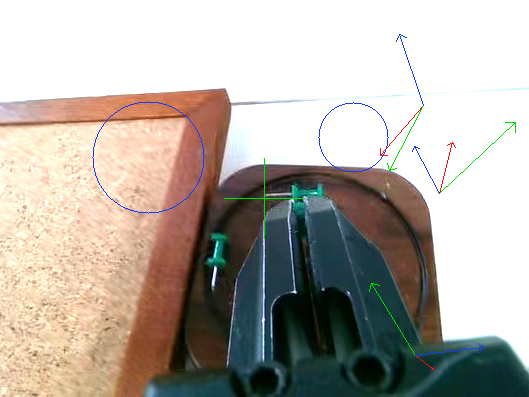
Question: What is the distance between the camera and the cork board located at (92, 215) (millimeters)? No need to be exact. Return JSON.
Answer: {"result_mm": 144}

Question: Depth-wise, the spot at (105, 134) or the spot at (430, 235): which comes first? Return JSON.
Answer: {"result": "spot at (430, 235)"}

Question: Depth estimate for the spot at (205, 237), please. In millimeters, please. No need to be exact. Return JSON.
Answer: {"result_mm": 134}

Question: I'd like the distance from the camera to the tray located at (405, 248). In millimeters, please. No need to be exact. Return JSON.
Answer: {"result_mm": 130}

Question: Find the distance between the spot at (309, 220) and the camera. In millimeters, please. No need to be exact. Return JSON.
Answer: {"result_mm": 78}

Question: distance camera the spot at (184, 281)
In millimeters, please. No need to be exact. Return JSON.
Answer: {"result_mm": 123}

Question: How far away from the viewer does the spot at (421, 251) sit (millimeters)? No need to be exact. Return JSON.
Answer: {"result_mm": 129}

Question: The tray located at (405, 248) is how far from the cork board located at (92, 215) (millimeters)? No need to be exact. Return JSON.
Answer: {"result_mm": 135}

